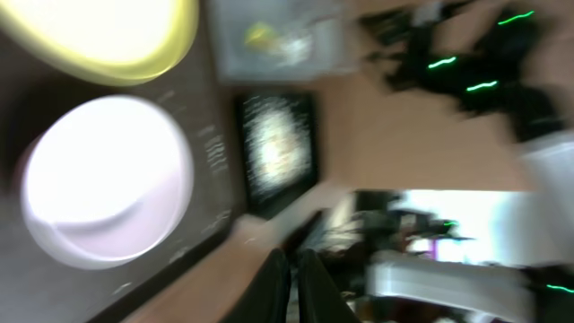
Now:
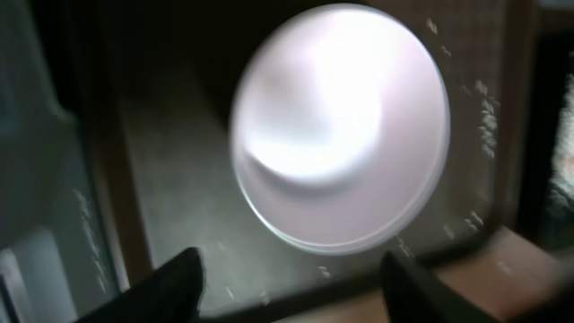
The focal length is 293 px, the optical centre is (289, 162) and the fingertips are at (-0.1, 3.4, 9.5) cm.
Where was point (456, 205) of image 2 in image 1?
[209, 209]
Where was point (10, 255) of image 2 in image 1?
out of view
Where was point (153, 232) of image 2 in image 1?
out of view
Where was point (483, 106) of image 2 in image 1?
[212, 139]
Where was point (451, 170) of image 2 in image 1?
[201, 185]
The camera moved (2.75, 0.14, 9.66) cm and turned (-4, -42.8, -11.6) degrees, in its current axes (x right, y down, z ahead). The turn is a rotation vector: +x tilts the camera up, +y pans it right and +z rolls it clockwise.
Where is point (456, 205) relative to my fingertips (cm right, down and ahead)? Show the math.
In image 1: (209, 209)
Lens distortion: small, but there's too little parallax to triangulate reliably
Estimated depth ≈ 24.2 cm
Right of the camera ≈ 14.0 cm
Down from the camera ≈ 3.6 cm
From the fingertips = (right, down, depth) - fingertips = (14.0, 3.6, 24.2) - (-0.1, 3.4, 9.5) = (14.1, 0.2, 14.7) cm
Between the fingers? no
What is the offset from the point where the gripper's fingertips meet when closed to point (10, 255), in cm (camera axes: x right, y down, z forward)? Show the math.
In image 1: out of view, so can't triangulate
Estimated depth ≈ 14.0 cm
Right of the camera ≈ -13.5 cm
Down from the camera ≈ 4.5 cm
From the fingertips = (right, down, depth) - fingertips = (-13.5, 4.5, 14.0) - (-0.1, 3.4, 9.5) = (-13.4, 1.1, 4.5) cm
Between the fingers? no
